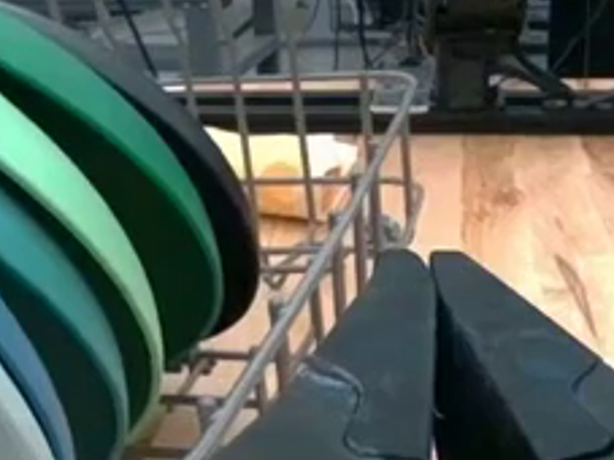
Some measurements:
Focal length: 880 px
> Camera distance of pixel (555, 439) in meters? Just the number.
0.06
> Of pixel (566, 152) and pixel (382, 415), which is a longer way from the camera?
pixel (566, 152)
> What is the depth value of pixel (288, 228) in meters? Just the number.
0.60
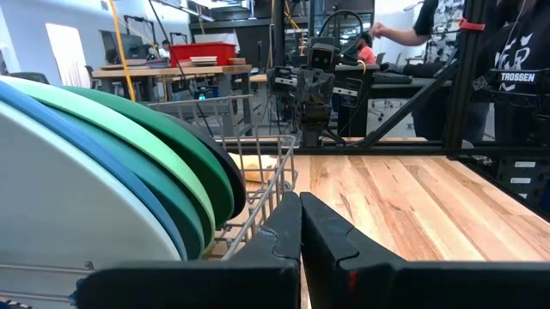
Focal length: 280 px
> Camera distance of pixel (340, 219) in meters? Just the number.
0.08
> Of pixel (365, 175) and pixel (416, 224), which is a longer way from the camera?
pixel (365, 175)
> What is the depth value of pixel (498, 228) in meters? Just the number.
0.41
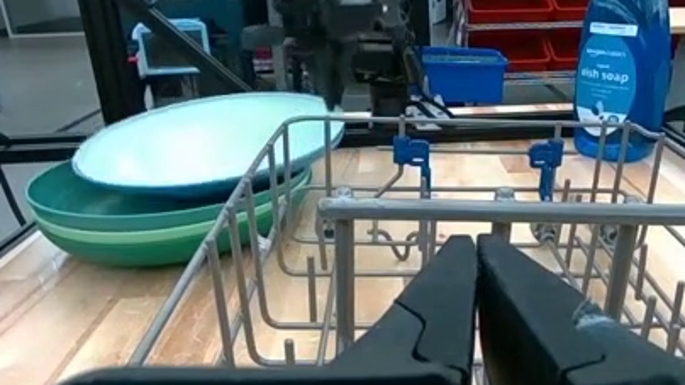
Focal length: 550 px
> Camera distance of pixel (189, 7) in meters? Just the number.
2.67
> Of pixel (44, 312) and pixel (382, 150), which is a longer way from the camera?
pixel (382, 150)
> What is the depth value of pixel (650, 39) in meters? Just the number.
0.59
